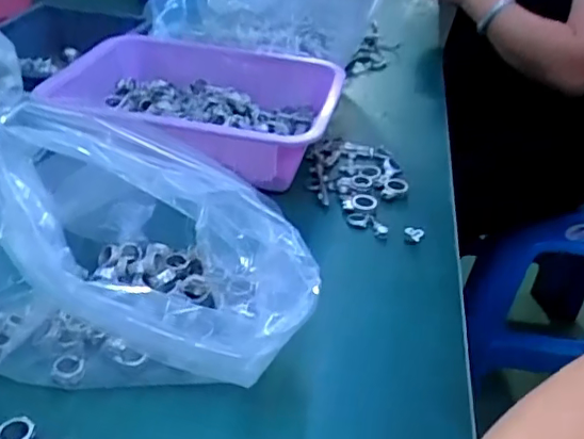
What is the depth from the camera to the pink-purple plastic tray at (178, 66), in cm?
67.3
